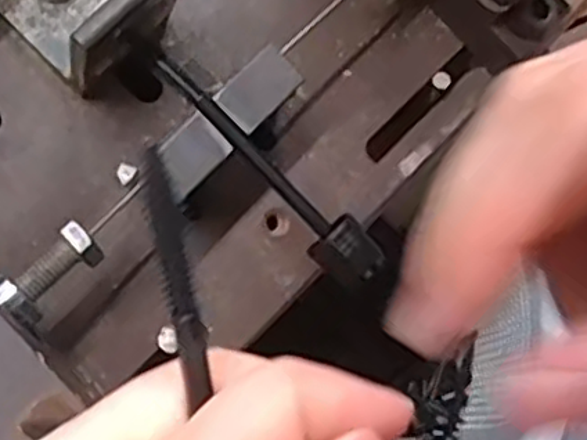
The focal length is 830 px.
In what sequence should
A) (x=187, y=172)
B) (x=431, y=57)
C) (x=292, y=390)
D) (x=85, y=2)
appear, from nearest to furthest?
(x=292, y=390) < (x=187, y=172) < (x=85, y=2) < (x=431, y=57)

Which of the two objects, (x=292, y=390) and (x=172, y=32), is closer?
(x=292, y=390)

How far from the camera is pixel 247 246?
244 millimetres

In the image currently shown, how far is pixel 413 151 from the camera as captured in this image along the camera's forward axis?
0.26m

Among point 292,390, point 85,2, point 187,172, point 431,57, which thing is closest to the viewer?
point 292,390

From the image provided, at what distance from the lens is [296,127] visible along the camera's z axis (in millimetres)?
251

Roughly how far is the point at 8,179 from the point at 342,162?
98 mm

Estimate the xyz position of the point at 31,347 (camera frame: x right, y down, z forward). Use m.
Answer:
(-0.051, 0.025, 0.159)

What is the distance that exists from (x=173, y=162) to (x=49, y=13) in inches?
2.39

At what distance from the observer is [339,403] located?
11.6 centimetres

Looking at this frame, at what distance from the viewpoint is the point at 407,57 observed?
0.859ft

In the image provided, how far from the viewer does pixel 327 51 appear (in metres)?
0.26

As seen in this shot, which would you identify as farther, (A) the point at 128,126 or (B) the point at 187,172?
(A) the point at 128,126

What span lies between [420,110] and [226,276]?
0.08m

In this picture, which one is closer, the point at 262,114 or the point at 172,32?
the point at 262,114

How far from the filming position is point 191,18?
0.24 metres

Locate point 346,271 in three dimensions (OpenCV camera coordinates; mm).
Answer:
(14, 13, 216)

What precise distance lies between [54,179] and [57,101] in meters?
0.02

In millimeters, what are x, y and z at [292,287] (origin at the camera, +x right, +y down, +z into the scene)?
(0, 20, 246)

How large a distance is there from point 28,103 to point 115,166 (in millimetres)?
30

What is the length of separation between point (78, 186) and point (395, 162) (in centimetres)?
9.7

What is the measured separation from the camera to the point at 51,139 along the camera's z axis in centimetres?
23.2

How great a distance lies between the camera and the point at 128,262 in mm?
235
